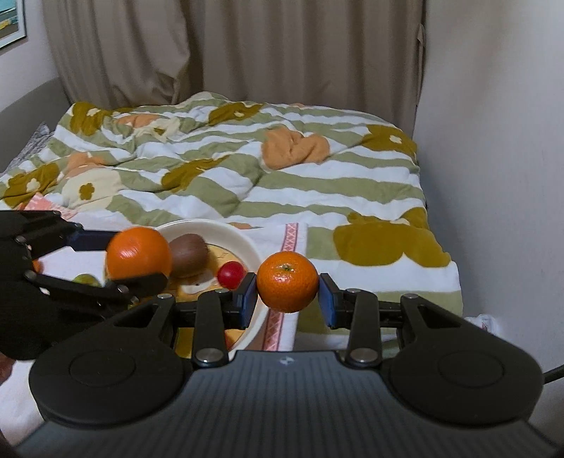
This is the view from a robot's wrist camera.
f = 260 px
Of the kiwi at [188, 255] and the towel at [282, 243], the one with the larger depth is the towel.
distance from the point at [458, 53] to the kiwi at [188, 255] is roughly 37.8 inches
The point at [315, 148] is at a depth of 32.3 inches.
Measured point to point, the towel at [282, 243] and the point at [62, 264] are 14.2 inches apart.
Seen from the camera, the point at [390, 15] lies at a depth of 33.8 inches.
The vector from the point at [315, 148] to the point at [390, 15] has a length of 31.2 inches.
